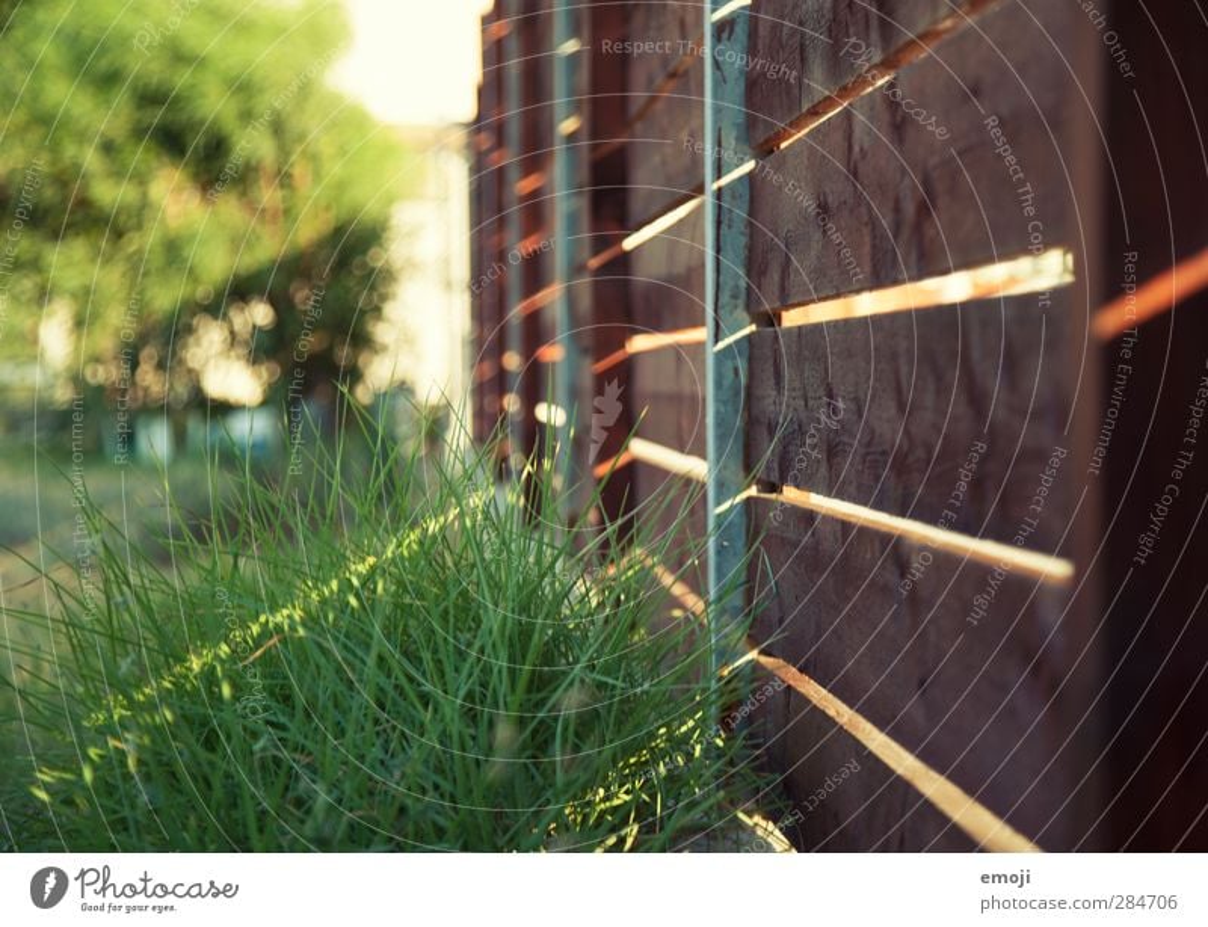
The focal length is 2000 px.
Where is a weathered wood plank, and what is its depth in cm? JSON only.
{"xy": [932, 662], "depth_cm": 111.6}
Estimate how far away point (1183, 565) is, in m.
0.99
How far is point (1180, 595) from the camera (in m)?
0.99
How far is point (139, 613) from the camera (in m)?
1.26
